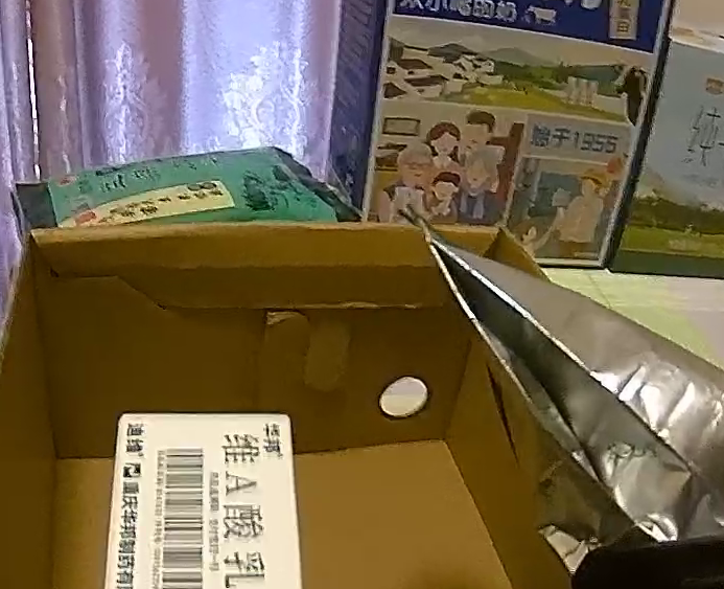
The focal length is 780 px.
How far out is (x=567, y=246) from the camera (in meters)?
0.61

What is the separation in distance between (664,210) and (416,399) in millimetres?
331

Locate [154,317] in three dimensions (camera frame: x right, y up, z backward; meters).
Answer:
(-0.089, -0.009, -0.328)

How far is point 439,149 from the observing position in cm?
53.7

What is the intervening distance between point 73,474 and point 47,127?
1156 millimetres

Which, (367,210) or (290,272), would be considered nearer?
(290,272)

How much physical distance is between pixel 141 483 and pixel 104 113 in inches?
52.81

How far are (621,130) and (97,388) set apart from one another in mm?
424

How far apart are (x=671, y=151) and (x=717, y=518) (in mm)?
497

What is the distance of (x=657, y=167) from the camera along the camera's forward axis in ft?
1.92

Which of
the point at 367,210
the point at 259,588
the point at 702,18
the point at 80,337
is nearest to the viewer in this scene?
the point at 259,588

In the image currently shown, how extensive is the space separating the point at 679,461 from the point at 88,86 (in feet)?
4.50

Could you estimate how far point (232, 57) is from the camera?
1412 millimetres

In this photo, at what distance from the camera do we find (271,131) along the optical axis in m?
1.51

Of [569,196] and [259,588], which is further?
[569,196]

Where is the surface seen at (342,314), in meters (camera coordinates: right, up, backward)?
(-0.009, -0.009, -0.352)

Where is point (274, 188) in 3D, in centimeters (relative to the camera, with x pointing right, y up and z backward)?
(-5.9, 7.4, -54.0)

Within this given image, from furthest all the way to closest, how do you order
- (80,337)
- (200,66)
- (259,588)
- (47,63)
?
(200,66)
(47,63)
(80,337)
(259,588)

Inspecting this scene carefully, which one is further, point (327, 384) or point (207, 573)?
point (327, 384)

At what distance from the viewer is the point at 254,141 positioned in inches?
59.61

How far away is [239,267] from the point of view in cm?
32.5

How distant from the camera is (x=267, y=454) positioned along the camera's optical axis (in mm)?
160

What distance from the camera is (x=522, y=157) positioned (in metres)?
0.56
